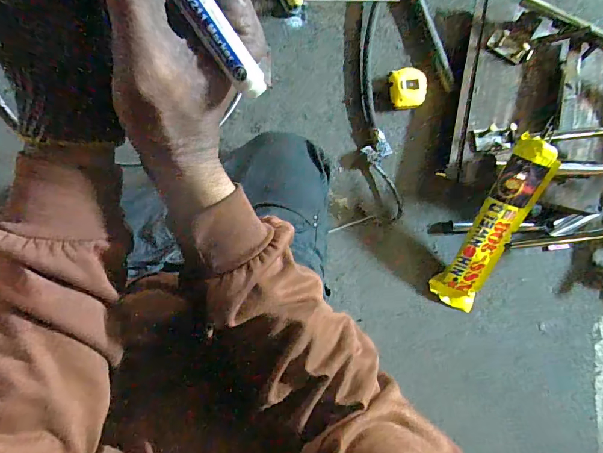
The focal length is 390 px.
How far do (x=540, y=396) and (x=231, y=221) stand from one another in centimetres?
83.0

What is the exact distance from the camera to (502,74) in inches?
28.63

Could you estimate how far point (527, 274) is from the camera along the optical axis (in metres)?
0.778

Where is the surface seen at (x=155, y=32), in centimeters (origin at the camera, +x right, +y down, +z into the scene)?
(-6.2, -8.2, 16.6)

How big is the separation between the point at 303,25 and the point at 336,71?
0.103 metres

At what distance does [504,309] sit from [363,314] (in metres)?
0.286

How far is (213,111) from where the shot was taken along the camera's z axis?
0.690ft

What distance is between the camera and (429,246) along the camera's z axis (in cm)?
74.6

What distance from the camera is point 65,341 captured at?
0.746 ft

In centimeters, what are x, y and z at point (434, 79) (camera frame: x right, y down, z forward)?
(25.5, -28.0, 75.0)

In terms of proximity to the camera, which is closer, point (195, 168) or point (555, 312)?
point (195, 168)

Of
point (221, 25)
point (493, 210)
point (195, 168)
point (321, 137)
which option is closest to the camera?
point (221, 25)

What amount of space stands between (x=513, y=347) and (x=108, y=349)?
77.8cm

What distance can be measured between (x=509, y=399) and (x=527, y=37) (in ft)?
2.274

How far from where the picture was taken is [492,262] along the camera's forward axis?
2.263ft

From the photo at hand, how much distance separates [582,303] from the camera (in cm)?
78.2

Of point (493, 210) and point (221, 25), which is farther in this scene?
point (493, 210)

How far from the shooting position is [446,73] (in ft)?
2.429

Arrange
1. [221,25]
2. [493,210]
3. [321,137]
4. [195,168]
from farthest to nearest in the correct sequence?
[321,137], [493,210], [195,168], [221,25]

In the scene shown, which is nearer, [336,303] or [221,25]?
[221,25]

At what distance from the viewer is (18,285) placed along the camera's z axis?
0.208 m

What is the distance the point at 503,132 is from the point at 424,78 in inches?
6.84

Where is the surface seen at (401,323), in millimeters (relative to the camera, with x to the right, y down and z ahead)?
(187, 180, 731)
